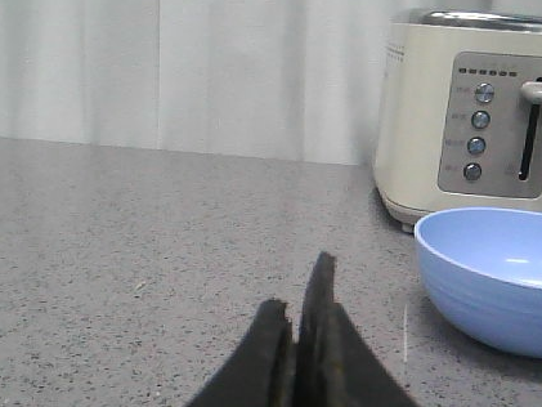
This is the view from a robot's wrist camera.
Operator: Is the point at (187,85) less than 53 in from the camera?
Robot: yes
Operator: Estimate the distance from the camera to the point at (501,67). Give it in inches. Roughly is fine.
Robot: 18
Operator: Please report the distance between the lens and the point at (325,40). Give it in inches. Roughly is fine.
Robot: 28
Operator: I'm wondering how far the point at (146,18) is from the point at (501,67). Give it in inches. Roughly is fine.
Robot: 17
